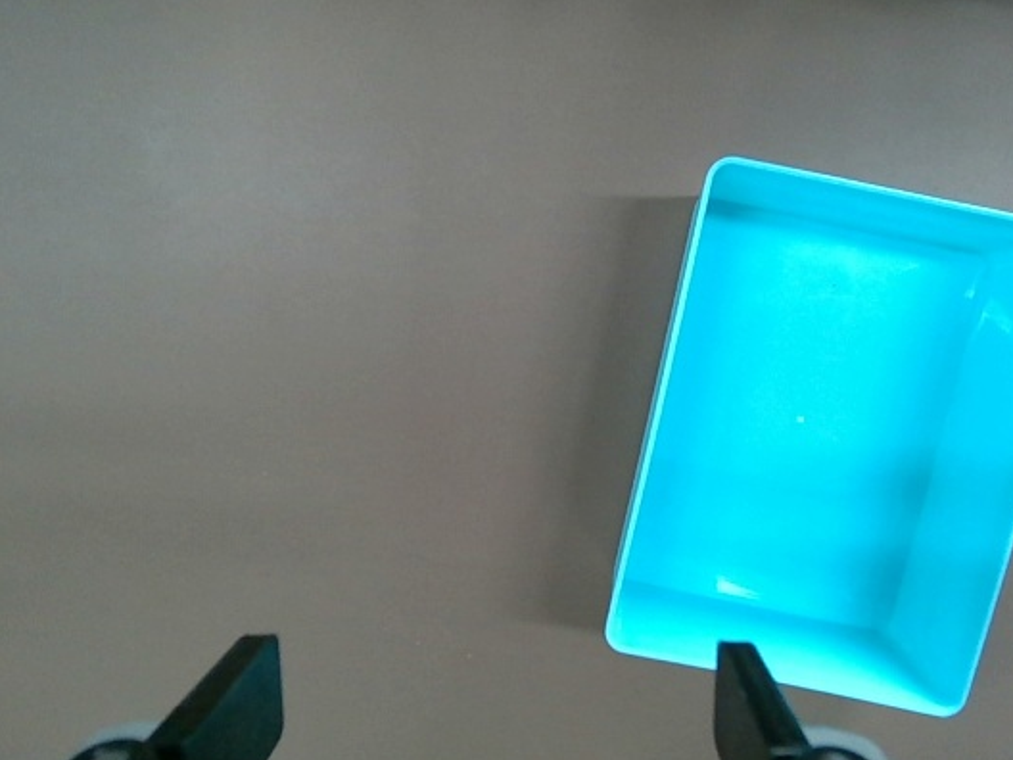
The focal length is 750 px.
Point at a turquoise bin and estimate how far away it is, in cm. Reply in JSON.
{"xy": [870, 340], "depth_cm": 55.2}
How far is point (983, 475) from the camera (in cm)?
50.4
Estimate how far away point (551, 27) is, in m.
0.531
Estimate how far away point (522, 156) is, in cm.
54.3
